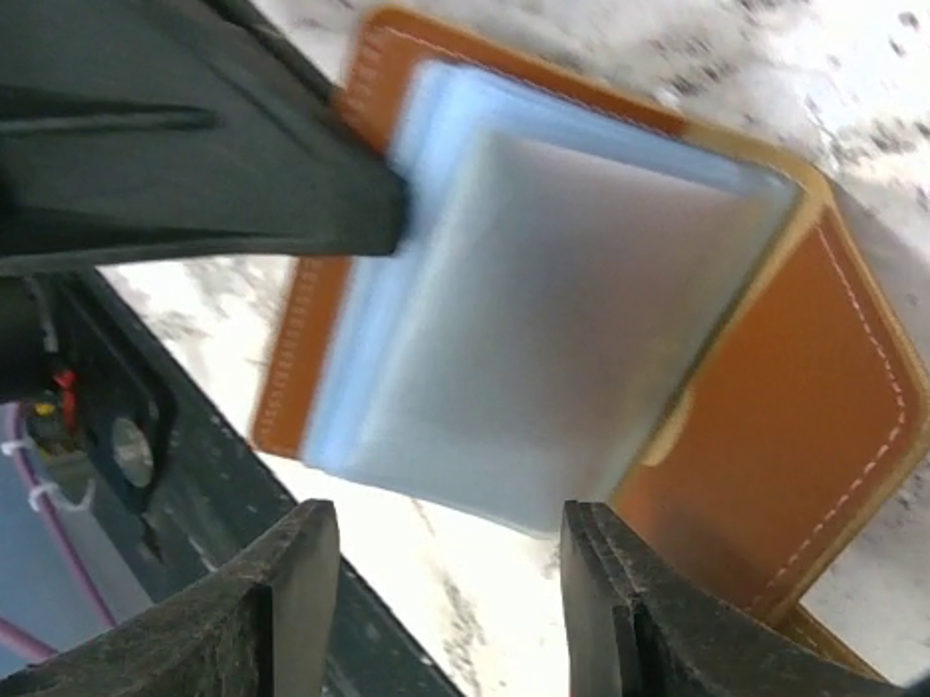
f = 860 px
State the lateral offset of the brown leather booklet-style card holder at column 803, row 419 with respect to the gripper tips. No need to be exact.
=> 6 cm right
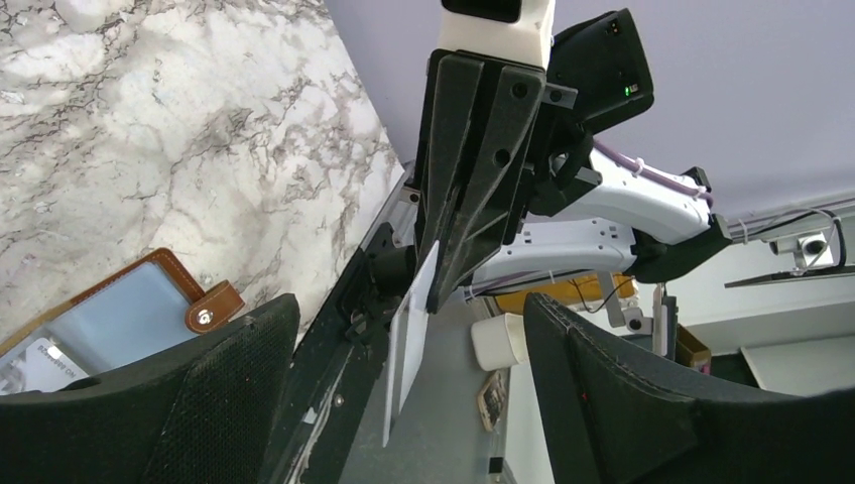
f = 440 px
State the lateral offset of the card holder at column 146, row 308 with respect to the gripper tips. No need to be exact.
=> 17 cm left
